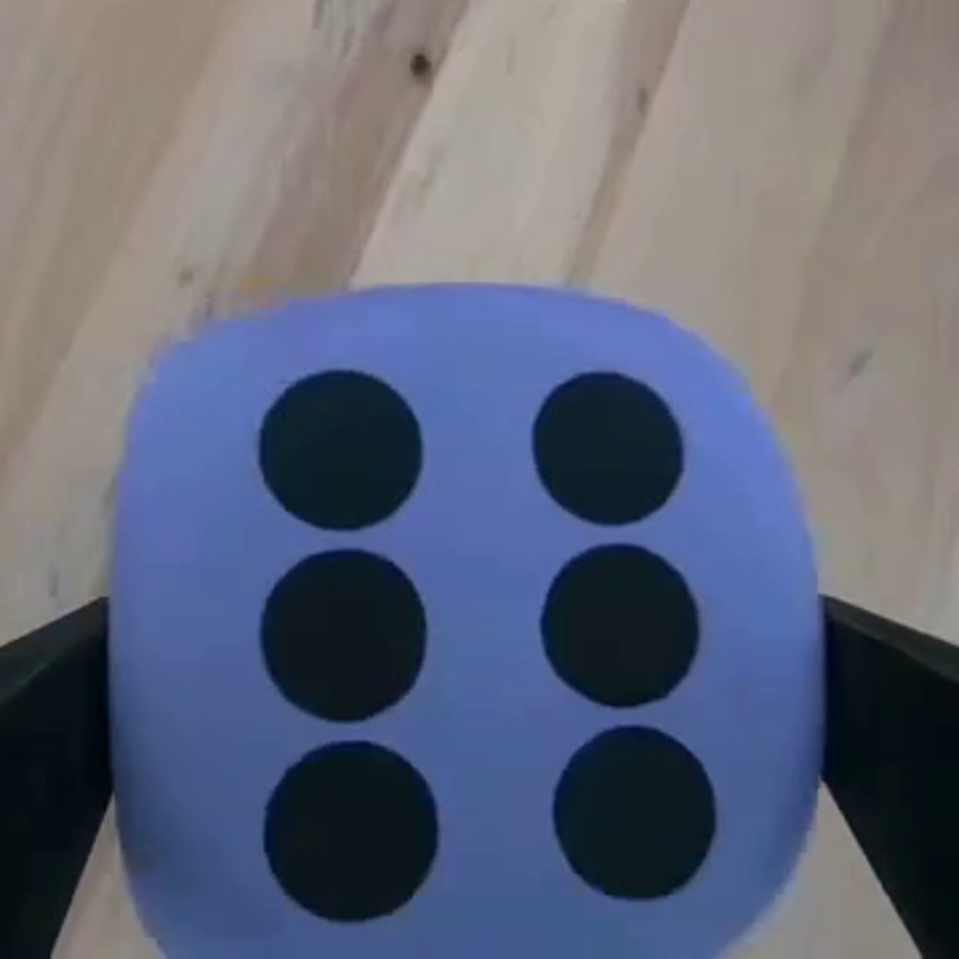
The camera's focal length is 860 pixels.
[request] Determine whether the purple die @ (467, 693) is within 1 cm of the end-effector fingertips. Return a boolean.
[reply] false
